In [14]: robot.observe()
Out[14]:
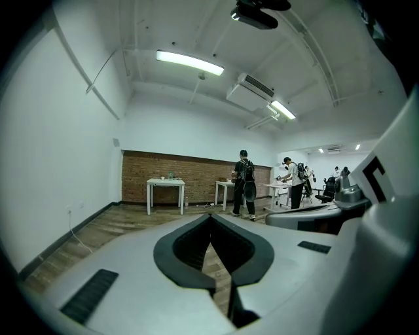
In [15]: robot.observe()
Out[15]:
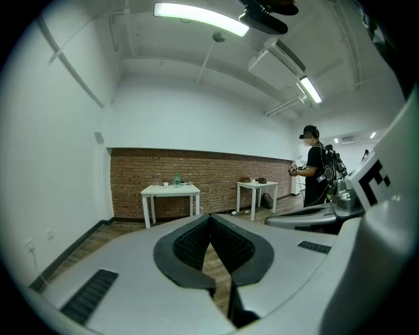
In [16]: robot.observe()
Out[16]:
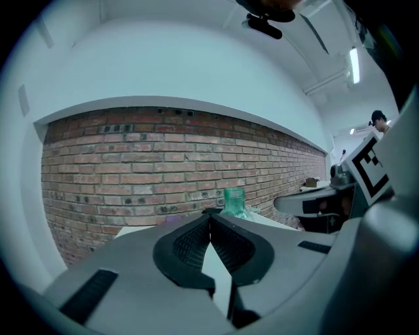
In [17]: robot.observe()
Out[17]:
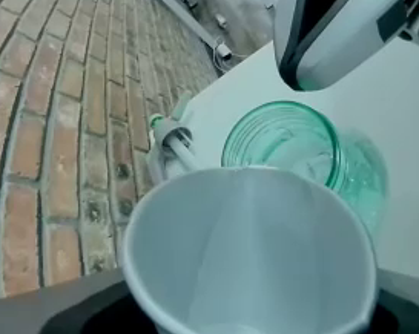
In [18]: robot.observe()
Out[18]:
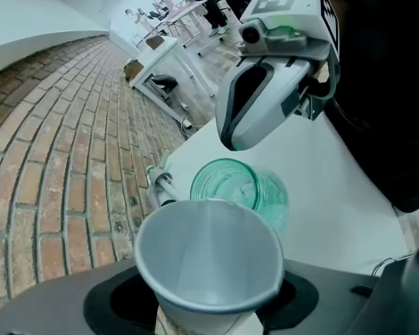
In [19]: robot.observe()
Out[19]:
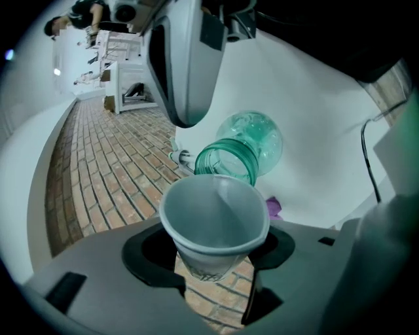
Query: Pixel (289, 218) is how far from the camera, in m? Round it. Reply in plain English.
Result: The camera depth at pixel (289, 218) is 0.3m.
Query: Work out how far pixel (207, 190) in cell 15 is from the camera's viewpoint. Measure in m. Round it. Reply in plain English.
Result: Along the camera's viewing axis, pixel (207, 190) in cell 15 is 2.1m out.
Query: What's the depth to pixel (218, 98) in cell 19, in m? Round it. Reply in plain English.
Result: The camera is separated from pixel (218, 98) in cell 19 by 0.3m.
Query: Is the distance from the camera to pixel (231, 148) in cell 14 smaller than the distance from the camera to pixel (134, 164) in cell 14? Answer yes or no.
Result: no
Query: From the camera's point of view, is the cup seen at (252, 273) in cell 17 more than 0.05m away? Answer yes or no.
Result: yes
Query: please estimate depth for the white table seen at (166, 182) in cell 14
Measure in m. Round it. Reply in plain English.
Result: The distance from the camera to the white table seen at (166, 182) in cell 14 is 2.0m.
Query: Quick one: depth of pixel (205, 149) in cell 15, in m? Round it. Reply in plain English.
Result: The distance between the lens and pixel (205, 149) in cell 15 is 1.9m.
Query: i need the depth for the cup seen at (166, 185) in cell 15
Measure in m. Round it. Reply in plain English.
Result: The photo places the cup seen at (166, 185) in cell 15 at a depth of 1.4m.
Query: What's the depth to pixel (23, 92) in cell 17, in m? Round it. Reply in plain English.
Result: The depth of pixel (23, 92) in cell 17 is 0.3m.
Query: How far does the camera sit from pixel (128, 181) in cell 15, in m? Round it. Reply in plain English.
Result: Measured from the camera, pixel (128, 181) in cell 15 is 1.5m away.
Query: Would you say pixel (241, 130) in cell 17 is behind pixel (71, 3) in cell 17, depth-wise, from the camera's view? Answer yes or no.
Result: no
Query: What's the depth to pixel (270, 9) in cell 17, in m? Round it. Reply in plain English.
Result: The photo places pixel (270, 9) in cell 17 at a depth of 1.4m.
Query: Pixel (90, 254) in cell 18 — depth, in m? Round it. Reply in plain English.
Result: Pixel (90, 254) in cell 18 has a depth from the camera of 0.2m.
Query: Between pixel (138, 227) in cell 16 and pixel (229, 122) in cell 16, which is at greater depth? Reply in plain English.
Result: Looking at pixel (138, 227) in cell 16 and pixel (229, 122) in cell 16, the one further back is pixel (229, 122) in cell 16.
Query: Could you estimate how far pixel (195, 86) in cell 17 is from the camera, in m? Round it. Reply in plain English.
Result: Looking through the camera, pixel (195, 86) in cell 17 is about 1.0m away.
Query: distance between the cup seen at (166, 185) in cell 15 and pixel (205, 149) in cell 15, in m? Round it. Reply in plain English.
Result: The distance separating the cup seen at (166, 185) in cell 15 and pixel (205, 149) in cell 15 is roughly 1.0m.
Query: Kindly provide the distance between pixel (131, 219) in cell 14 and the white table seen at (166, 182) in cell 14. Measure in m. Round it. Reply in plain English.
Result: The 3D distance between pixel (131, 219) in cell 14 and the white table seen at (166, 182) in cell 14 comes to 1.0m.
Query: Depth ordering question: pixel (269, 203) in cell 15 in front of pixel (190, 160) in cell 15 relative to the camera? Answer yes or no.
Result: no
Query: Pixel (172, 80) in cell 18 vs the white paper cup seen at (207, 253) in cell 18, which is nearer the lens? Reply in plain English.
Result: Of the white paper cup seen at (207, 253) in cell 18 and pixel (172, 80) in cell 18, the one nearer the lens is the white paper cup seen at (207, 253) in cell 18.
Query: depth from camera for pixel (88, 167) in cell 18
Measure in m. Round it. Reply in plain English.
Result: The distance from the camera to pixel (88, 167) in cell 18 comes out to 0.3m.
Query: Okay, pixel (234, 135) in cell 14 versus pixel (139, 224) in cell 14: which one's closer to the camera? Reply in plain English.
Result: Between pixel (234, 135) in cell 14 and pixel (139, 224) in cell 14, the one more in the foreground is pixel (139, 224) in cell 14.
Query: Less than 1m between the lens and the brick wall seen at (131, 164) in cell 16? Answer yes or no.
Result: yes
